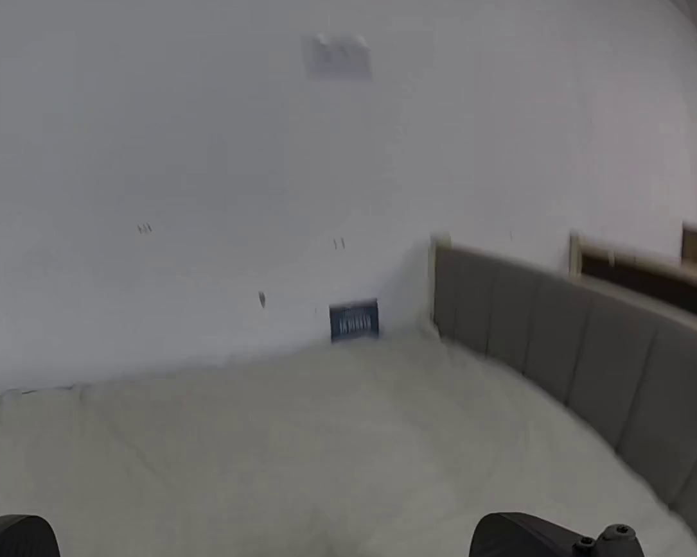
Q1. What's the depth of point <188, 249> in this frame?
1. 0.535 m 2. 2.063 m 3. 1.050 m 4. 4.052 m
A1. 3

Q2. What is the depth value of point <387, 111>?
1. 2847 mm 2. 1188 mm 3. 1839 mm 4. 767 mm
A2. 2

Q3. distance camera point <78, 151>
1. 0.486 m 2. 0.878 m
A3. 2

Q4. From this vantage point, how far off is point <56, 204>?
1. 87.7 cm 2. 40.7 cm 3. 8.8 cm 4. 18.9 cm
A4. 1

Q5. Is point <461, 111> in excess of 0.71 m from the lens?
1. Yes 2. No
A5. 1

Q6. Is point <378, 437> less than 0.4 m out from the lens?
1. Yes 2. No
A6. 2

